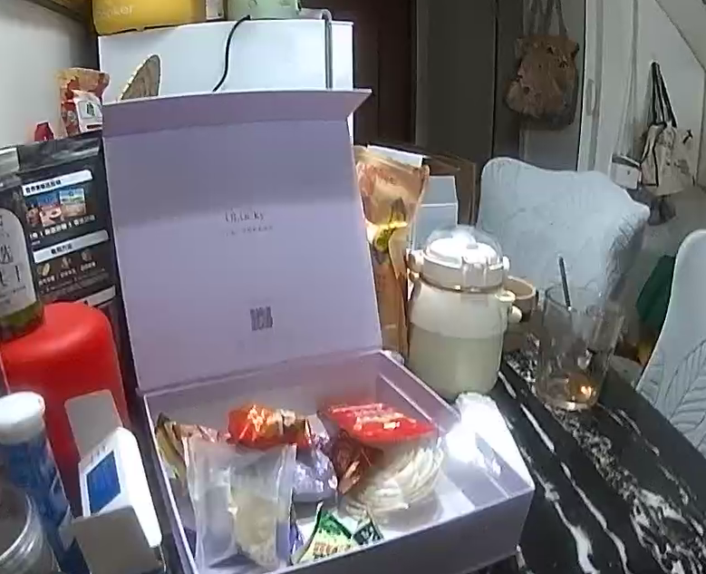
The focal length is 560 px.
(1) In this picture, how far from the camera is the surface at (x=366, y=531)?
Solution: about 13.3 inches
(2) In this picture, how far from the camera is the surface at (x=618, y=87)?
Solution: about 75.1 inches
(3) In this picture, how far from the camera is the surface at (x=431, y=33)?
Solution: about 145.9 inches
(4) In this picture, how far from the camera is the surface at (x=200, y=315)?
Solution: about 17.7 inches
(5) In this picture, how far from the camera is the surface at (x=123, y=199)?
Solution: about 17.0 inches
(6) In this picture, how far from the camera is the surface at (x=427, y=452)?
Solution: about 15.4 inches
(7) So how far away from us is the surface at (x=17, y=57) in this picture?
Solution: about 28.8 inches
(8) Distance, the surface at (x=17, y=57) to the surface at (x=200, y=315)?
Solution: about 25.4 inches
